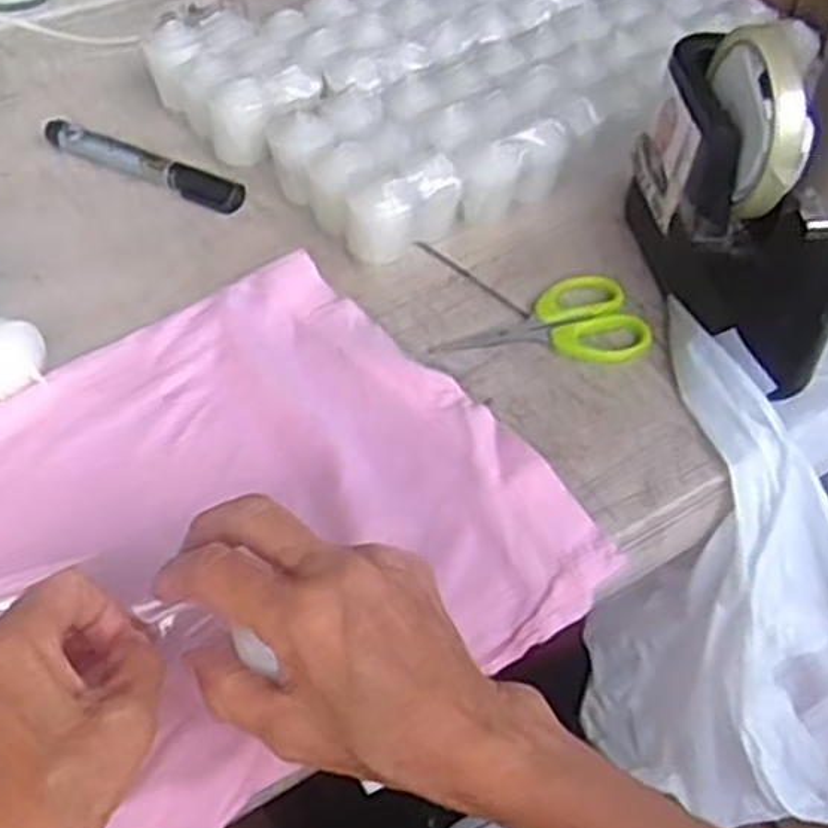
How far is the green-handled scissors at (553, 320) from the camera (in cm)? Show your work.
Edges: (436, 349), (652, 348)
Physical size across the view ≈ 11.4 cm
Size in the image = √((652 − 436)² + (349 − 348)²) = 216 px
Focal length ≈ 1050 px
Distance = focal length × physical size / size in the image = 1050 × 11.4 / 216 = 55.4 cm
